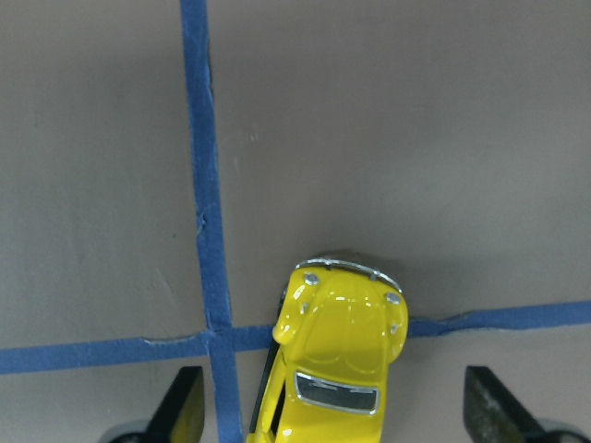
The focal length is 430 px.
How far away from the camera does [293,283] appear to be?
0.156 metres

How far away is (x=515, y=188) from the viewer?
0.179 metres

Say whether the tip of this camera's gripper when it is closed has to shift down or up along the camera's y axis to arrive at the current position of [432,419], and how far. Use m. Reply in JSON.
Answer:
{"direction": "down", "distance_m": 0.026}

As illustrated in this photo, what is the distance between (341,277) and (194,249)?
0.060m

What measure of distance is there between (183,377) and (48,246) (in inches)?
3.12

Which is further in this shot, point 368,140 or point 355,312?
point 368,140

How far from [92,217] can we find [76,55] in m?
0.062

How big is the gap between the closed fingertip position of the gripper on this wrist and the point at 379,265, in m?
0.048

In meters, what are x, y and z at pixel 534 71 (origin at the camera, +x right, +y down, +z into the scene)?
(0.098, -0.063, 0.177)

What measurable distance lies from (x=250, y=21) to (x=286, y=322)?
116 millimetres

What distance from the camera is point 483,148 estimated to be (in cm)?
17.7

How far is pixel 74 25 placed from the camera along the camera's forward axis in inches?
6.43

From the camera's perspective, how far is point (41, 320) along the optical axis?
0.551 ft

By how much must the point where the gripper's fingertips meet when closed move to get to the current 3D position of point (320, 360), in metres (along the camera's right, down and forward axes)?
(-0.005, -0.011, -0.015)

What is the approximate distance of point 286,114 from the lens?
0.170 m

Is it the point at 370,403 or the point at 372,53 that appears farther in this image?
the point at 372,53

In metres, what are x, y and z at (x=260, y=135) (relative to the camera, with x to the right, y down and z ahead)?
(-0.015, -0.035, 0.170)

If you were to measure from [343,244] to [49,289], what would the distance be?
0.118 meters

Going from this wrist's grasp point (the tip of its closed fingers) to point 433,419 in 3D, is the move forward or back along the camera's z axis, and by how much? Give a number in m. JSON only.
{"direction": "forward", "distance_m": 0.022}

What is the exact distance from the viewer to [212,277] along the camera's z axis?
172 mm

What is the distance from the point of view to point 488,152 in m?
0.177

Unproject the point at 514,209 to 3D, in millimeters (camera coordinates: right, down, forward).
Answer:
(91, -6, 179)

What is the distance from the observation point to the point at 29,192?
165 mm

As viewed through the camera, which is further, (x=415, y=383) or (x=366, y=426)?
(x=415, y=383)

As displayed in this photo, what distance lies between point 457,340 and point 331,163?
91 mm
